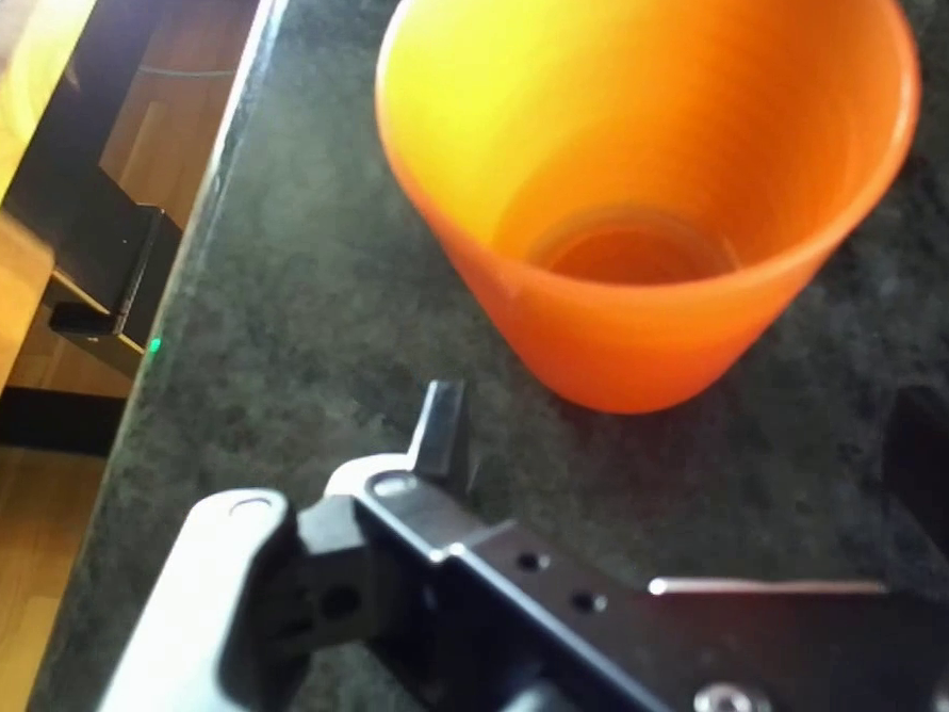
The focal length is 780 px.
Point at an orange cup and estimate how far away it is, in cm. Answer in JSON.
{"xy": [635, 344], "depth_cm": 11.5}
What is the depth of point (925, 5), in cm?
21.9
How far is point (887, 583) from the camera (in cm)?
16.1
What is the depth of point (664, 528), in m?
0.17
